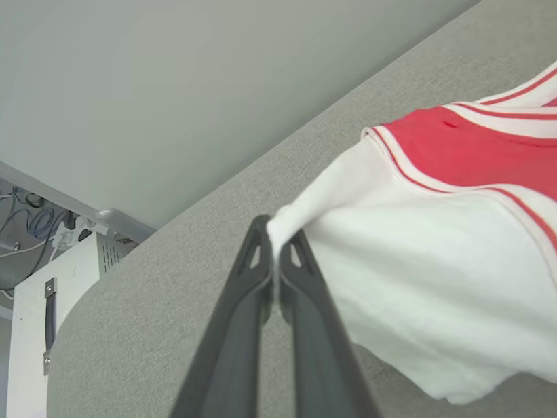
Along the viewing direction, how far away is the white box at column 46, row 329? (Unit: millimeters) about 628 mm
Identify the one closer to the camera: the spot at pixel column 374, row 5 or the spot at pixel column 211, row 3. the spot at pixel column 211, row 3
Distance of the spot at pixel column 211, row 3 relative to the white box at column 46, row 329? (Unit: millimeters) about 666 mm
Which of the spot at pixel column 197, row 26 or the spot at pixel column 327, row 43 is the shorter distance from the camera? the spot at pixel column 197, row 26
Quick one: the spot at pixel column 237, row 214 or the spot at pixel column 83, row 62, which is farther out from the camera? the spot at pixel column 83, row 62
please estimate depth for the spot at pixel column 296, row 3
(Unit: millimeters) about 430 mm
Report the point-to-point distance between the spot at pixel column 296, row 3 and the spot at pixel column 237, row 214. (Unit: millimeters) about 303 mm
